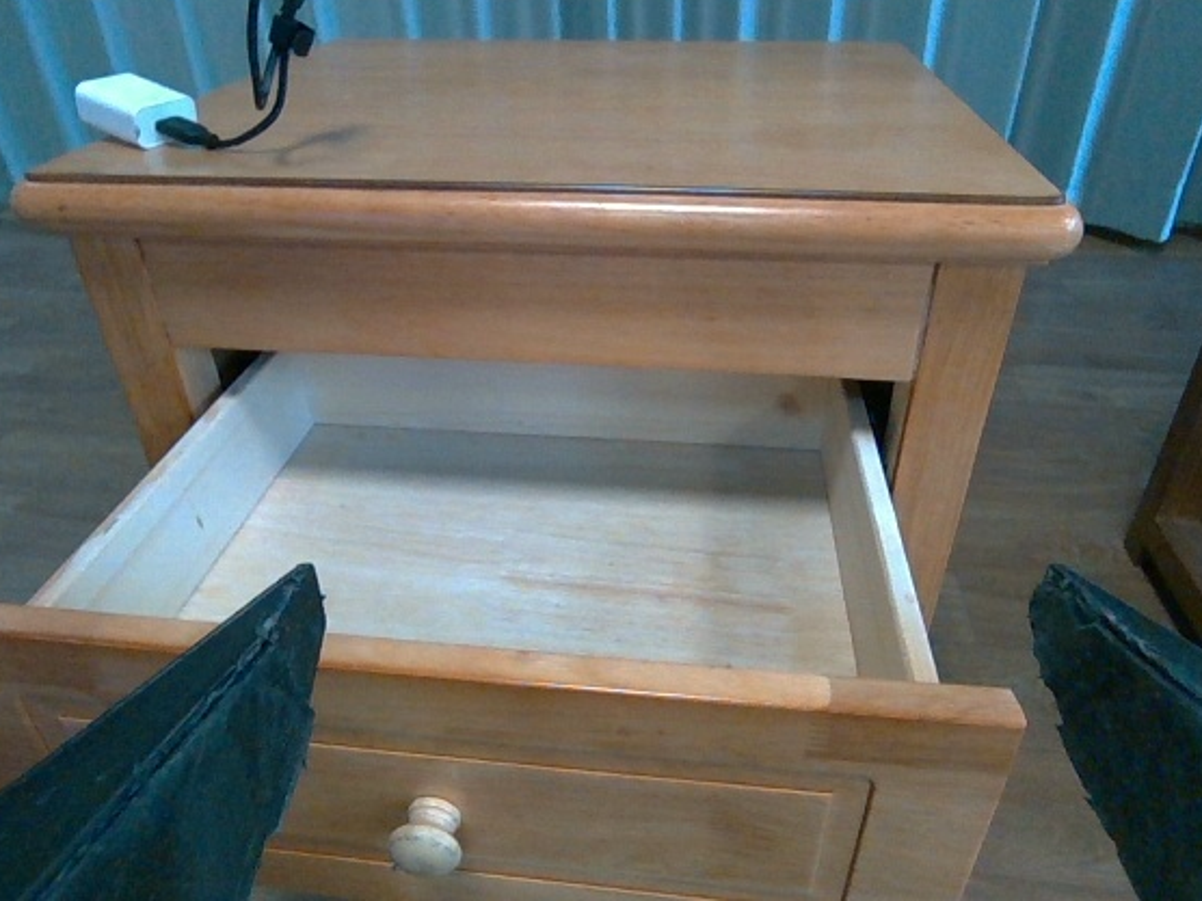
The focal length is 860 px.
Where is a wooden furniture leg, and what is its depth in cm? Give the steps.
Location: (943, 409)
Edge pixels: (896, 425), (977, 446)
Size in pixels = sqrt((977 - 896)**2 + (446 - 425)**2) = 84 px
Actual size ~ 4.2 cm
Depth = focal length * actual size / size in pixels = 860 * 4.2 / 84 = 43.0 cm
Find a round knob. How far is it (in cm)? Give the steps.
Location: (424, 848)
Edge pixels: (390, 836), (455, 836)
Size in pixels = 455 - 390 = 65 px
Actual size ~ 2.2 cm
Depth = focal length * actual size / size in pixels = 860 * 2.2 / 65 = 29.1 cm
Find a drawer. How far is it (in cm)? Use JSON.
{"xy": [625, 631], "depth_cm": 41.8}
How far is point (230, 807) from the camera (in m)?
0.081
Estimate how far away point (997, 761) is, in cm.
25.5
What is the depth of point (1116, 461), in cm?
107.5
